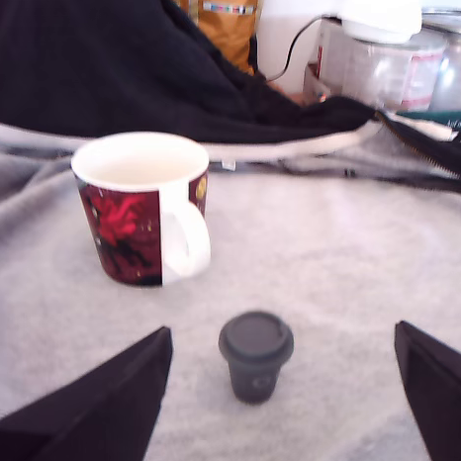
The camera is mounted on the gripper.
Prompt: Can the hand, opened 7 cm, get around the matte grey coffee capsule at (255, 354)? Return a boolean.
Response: true

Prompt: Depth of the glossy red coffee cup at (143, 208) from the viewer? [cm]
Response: approximately 24.5 cm

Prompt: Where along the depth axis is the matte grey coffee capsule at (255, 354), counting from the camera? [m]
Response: approximately 0.213 m

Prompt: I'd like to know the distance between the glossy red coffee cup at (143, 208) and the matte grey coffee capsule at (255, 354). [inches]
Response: approximately 3.9 in

